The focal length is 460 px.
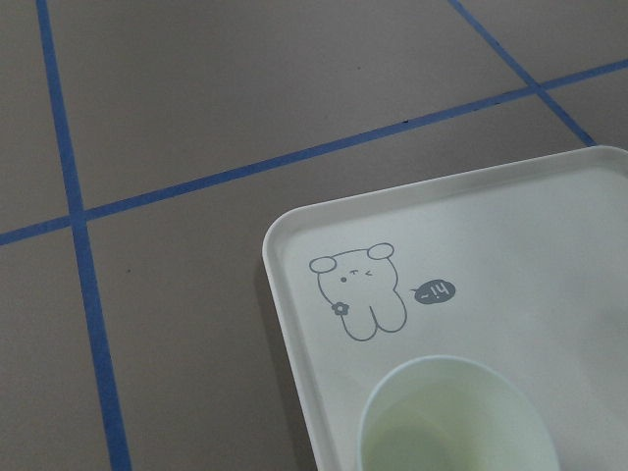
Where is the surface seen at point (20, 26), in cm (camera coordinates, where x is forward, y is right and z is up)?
(43.4, -28.2, 20.4)

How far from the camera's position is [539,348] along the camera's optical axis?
0.284 meters

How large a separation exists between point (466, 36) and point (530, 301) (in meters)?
0.285

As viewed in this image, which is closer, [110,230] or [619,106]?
[110,230]

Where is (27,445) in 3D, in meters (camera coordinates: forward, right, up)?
(0.243, -0.154, -0.112)

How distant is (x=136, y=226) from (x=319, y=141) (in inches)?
6.07

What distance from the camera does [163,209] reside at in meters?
0.328

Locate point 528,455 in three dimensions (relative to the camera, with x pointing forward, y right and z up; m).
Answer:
(0.235, 0.111, -0.113)

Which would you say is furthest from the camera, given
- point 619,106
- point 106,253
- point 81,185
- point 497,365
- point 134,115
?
point 619,106

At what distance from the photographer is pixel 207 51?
42.3 cm

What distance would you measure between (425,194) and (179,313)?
0.630ft

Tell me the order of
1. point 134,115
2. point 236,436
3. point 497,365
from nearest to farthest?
point 236,436, point 497,365, point 134,115

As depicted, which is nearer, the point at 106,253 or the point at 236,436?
the point at 236,436

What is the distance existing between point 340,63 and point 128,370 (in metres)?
0.315

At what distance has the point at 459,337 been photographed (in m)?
0.285

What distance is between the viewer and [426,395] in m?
0.262

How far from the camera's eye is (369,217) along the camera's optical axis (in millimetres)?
330

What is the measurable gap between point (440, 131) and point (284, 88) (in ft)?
0.458

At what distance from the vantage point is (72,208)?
32.5cm

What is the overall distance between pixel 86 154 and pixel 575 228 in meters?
0.371

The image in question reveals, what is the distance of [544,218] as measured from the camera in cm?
33.6

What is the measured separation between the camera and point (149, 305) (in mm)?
289

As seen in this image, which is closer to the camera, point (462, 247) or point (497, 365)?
point (497, 365)
